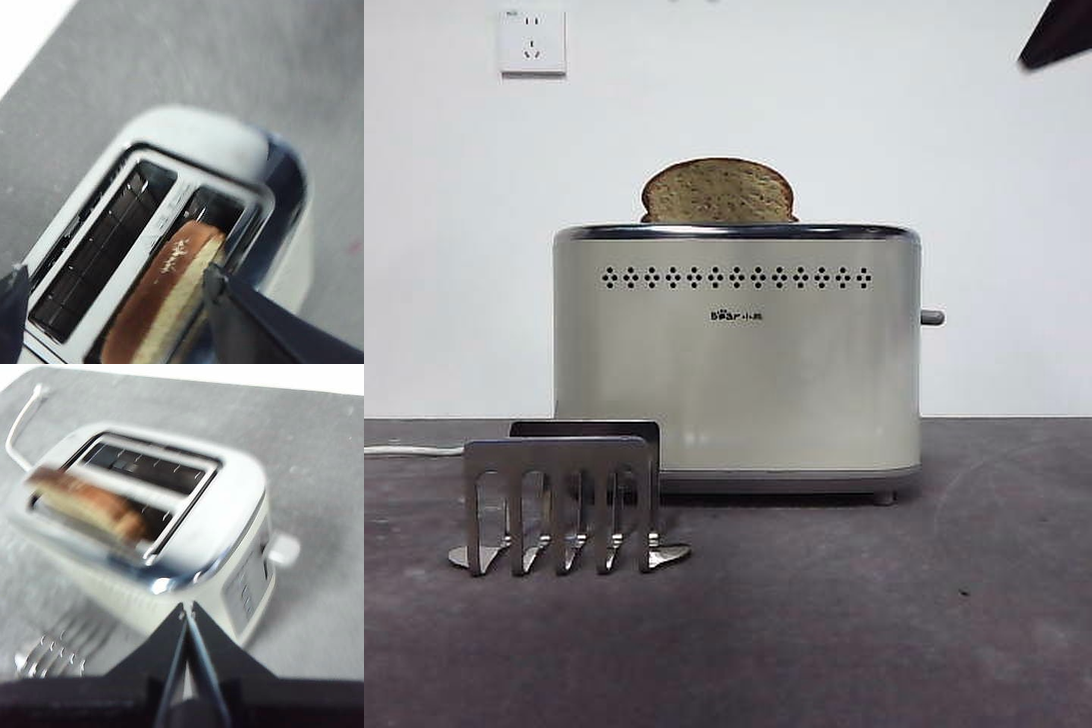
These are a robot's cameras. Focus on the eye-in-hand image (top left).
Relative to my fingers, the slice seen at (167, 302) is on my right.
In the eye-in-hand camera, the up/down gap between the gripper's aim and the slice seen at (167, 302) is 0.070 meters down.
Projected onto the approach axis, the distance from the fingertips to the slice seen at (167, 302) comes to 0.100 meters.
